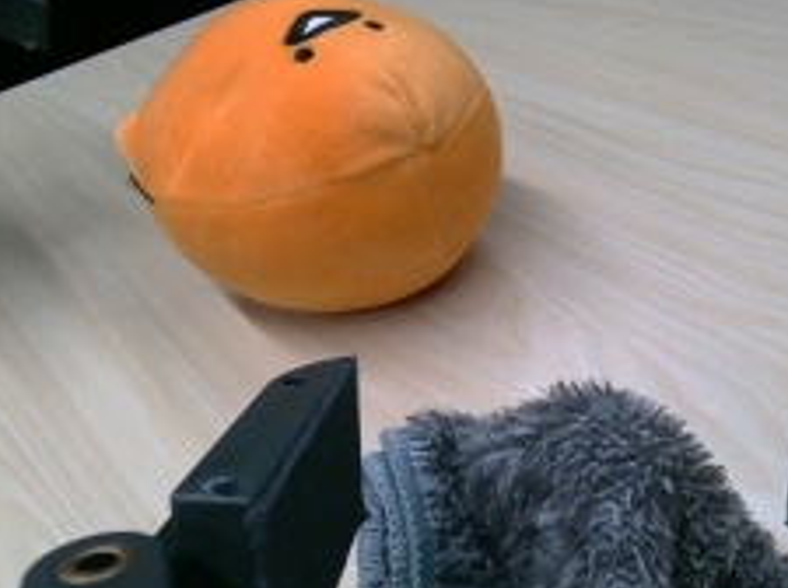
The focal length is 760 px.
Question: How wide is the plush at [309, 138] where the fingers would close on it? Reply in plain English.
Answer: The width of the plush at [309, 138] is 11.7 cm.

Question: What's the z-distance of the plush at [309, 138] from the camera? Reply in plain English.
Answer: The plush at [309, 138] lies at roughly 23.0 cm from the camera.

